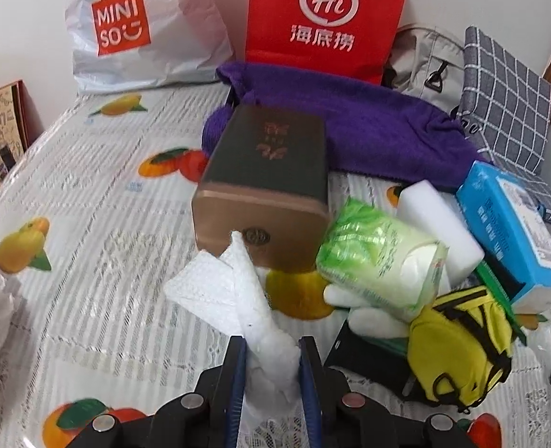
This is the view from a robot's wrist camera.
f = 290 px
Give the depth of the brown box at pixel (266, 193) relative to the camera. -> ~0.165 metres
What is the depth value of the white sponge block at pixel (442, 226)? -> ~0.191 metres
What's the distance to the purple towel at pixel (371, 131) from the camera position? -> ~0.363 metres
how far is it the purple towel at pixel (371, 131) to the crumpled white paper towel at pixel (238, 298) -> ~0.316 metres
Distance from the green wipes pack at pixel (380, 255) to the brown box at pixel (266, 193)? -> ~0.079 metres
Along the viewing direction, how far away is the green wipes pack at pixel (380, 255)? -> ~0.172 metres
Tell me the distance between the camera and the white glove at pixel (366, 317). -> ~0.158 metres
